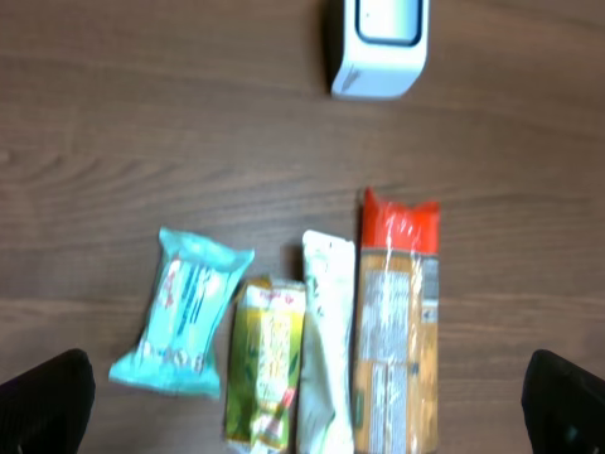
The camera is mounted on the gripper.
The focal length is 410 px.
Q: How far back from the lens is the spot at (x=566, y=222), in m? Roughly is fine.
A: 0.50 meters
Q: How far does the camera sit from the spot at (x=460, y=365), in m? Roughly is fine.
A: 0.42 meters
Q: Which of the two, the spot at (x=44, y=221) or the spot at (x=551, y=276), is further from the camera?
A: the spot at (x=551, y=276)
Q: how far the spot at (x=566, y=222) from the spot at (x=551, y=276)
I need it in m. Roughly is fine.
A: 0.07 meters
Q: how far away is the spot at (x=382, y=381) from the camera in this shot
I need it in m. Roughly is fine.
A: 0.36 meters
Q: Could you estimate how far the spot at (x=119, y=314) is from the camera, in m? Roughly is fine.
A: 0.34 meters
